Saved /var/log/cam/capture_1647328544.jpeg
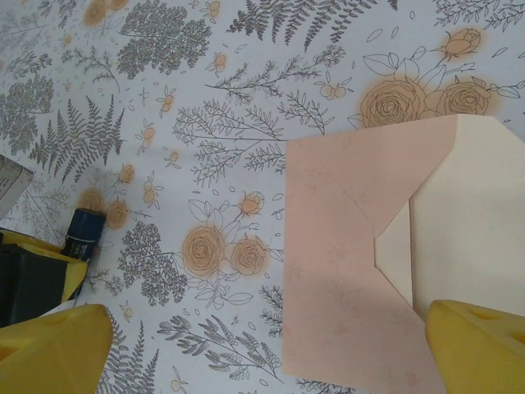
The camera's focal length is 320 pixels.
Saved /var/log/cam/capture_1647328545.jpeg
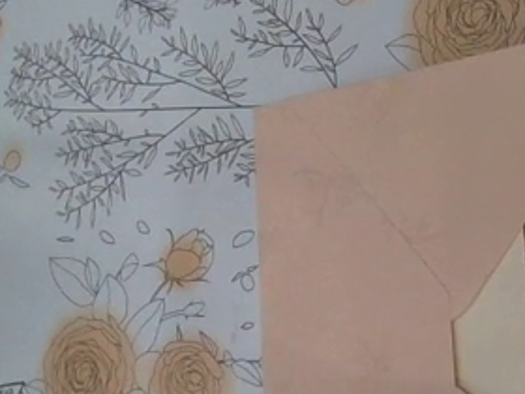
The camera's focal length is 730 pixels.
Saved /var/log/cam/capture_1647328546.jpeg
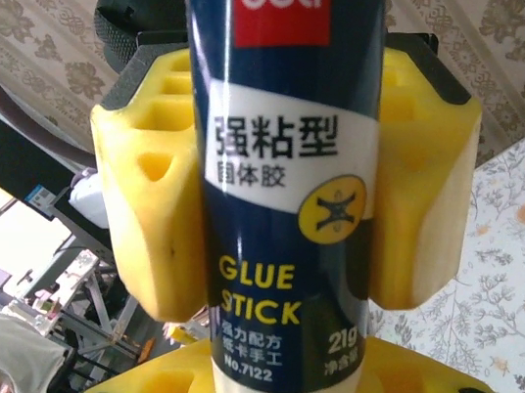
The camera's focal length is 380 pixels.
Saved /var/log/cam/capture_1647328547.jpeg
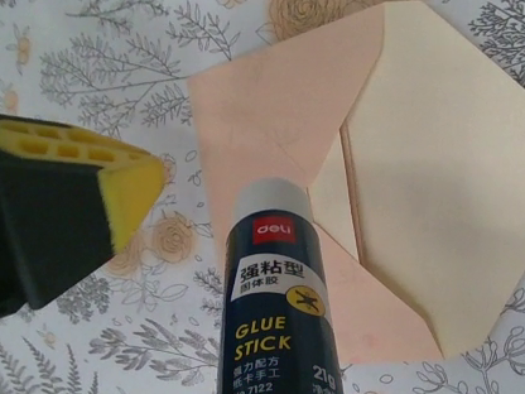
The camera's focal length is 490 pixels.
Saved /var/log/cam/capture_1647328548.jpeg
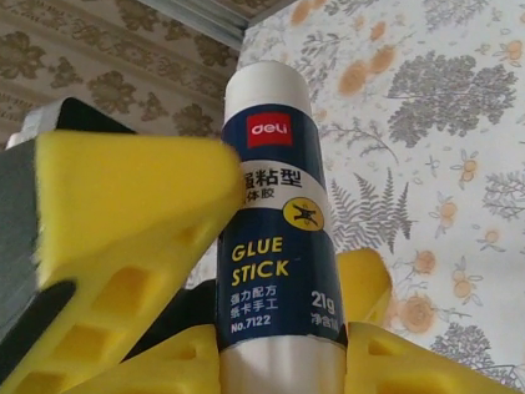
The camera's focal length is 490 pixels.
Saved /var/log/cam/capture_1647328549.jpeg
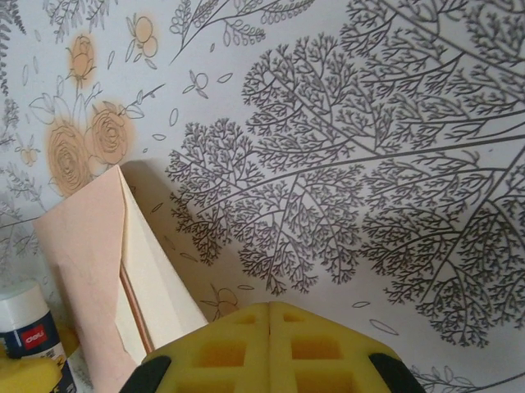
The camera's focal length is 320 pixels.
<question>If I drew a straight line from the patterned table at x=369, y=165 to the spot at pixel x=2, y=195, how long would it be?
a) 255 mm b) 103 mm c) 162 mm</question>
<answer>a</answer>
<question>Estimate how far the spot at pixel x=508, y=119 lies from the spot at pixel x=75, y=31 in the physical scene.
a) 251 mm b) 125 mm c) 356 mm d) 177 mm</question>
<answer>d</answer>
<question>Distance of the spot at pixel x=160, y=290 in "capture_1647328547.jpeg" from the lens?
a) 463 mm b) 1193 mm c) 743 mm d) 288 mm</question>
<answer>d</answer>
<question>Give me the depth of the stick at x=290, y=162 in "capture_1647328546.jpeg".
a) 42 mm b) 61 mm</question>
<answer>a</answer>
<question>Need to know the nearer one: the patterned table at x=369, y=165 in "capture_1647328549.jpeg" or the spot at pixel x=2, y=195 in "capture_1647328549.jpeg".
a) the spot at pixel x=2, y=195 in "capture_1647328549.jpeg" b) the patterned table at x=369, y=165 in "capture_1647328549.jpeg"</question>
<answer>b</answer>
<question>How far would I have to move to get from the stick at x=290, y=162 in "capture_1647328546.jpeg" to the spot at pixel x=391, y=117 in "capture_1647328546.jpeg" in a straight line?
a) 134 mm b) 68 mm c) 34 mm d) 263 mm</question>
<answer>c</answer>
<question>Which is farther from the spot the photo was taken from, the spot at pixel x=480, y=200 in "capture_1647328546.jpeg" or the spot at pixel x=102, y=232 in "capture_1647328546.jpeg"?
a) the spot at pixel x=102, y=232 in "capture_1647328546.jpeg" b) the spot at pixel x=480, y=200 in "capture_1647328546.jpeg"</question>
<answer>b</answer>
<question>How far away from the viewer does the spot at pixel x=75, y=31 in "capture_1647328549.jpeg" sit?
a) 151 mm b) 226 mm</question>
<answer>a</answer>
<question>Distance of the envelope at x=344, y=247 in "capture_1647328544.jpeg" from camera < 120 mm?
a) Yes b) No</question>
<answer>b</answer>
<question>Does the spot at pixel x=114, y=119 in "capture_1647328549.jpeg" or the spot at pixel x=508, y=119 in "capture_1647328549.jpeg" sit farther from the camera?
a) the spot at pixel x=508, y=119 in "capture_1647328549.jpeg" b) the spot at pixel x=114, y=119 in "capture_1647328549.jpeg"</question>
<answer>b</answer>
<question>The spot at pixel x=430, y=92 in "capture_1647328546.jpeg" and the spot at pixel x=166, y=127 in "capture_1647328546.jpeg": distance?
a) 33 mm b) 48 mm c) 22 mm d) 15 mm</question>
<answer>b</answer>
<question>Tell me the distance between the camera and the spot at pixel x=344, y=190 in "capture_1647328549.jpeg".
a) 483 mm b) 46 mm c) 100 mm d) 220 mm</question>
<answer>c</answer>
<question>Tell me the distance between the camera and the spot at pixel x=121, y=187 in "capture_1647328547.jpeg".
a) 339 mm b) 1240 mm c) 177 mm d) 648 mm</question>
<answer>c</answer>
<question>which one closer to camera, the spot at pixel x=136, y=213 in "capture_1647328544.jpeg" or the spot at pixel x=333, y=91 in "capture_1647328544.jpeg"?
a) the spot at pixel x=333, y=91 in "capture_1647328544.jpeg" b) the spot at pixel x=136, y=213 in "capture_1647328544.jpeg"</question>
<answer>a</answer>
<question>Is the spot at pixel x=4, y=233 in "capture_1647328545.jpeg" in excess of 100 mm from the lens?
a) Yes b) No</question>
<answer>a</answer>
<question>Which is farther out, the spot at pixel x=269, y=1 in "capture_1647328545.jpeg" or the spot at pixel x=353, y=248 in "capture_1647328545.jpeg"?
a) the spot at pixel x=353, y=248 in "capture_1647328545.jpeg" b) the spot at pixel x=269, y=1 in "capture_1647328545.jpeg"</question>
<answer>b</answer>
